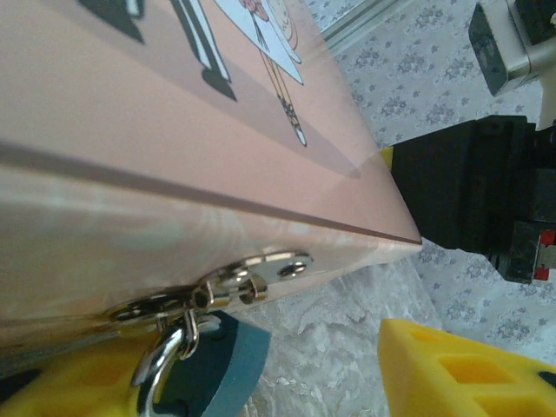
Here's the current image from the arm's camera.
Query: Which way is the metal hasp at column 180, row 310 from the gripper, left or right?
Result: left
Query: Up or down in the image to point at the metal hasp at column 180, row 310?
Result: up
